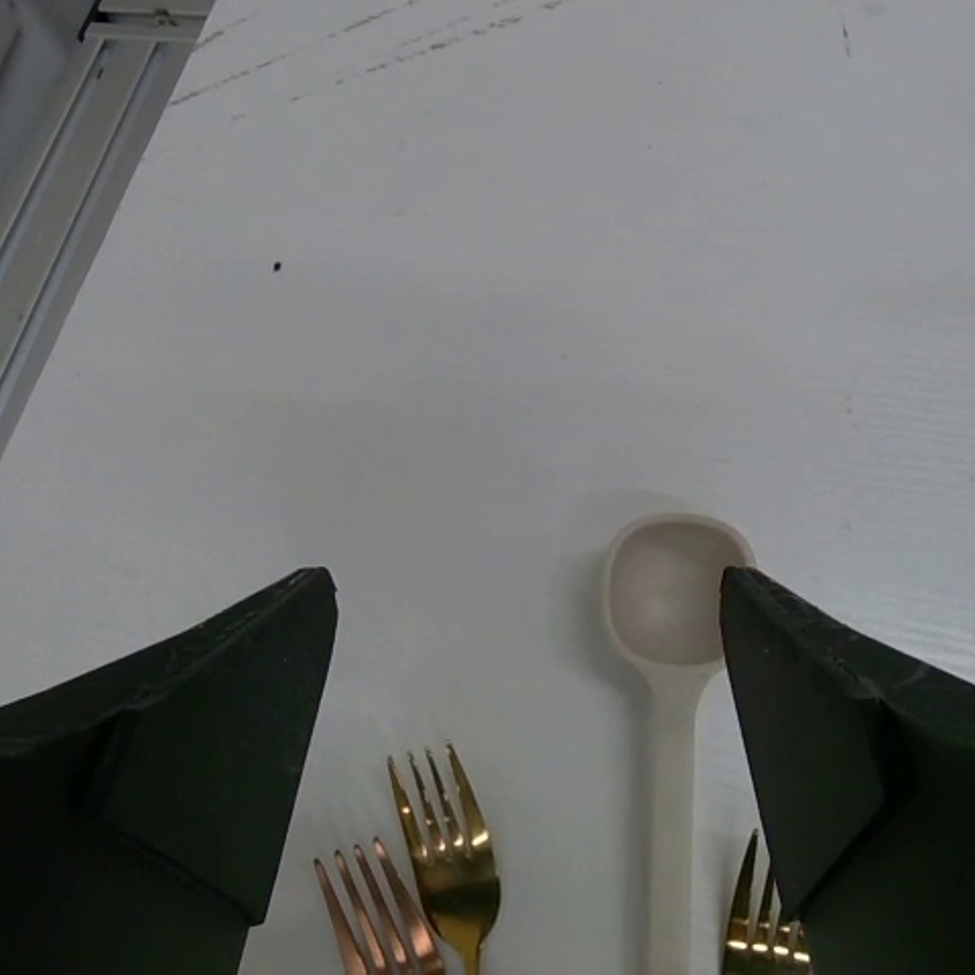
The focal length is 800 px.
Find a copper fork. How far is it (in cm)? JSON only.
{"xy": [413, 943], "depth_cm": 22.2}
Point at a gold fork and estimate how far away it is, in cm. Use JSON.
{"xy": [453, 862], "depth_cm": 22.8}
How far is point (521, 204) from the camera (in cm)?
31.4
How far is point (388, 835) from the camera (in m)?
0.235
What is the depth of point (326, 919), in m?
0.229
